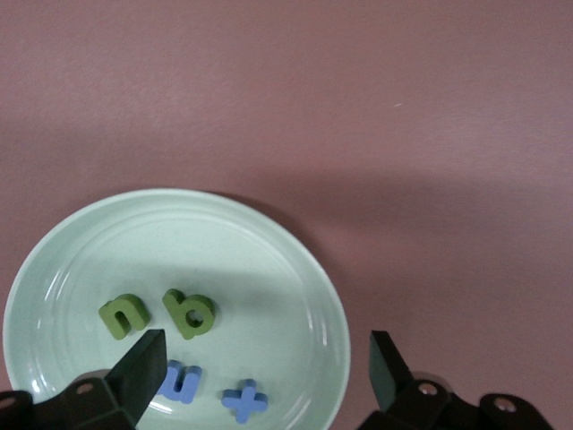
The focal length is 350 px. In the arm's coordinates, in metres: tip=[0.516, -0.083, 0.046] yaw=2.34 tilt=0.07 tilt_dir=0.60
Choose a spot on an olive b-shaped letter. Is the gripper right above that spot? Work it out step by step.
Olive b-shaped letter: at (192, 313)
Where the gripper would land: (273, 305)
Error right in the image ≈ -0.051 m
Error up in the image ≈ -0.004 m
Image right, in the arm's axes = (cos(yaw), sin(yaw)) = (cos(2.34), sin(2.34)) = (-0.696, 0.718)
Image up, in the arm's axes = (-sin(yaw), cos(yaw)) = (-0.718, -0.696)
Move = error right · image right + error up · image up = -0.051 · (-0.696, 0.718) + (-0.004) · (-0.718, -0.696) = (0.038, -0.034) m
Target = tip + move = (0.516, -0.083) + (0.038, -0.034) = (0.554, -0.117) m
Length of the move = √(0.038² + (-0.034)²) = 0.051 m
Lined up (within 0.02 m)? 0.051 ≥ 0.02, so no
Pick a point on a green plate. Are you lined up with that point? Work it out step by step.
Green plate: at (146, 242)
Where the gripper would land: (273, 305)
Error right in the image ≈ -0.076 m
Error up in the image ≈ 0.043 m
Image right, in the arm's axes = (cos(yaw), sin(yaw)) = (cos(2.34), sin(2.34)) = (-0.696, 0.718)
Image up, in the arm's axes = (-sin(yaw), cos(yaw)) = (-0.718, -0.696)
Move = error right · image right + error up · image up = -0.076 · (-0.696, 0.718) + 0.043 · (-0.718, -0.696) = (0.022, -0.084) m
Target = tip + move = (0.516, -0.083) + (0.022, -0.084) = (0.538, -0.167) m
Length of the move = √(0.022² + (-0.084)²) = 0.087 m
Lined up (within 0.02 m)? 0.087 ≥ 0.02, so no
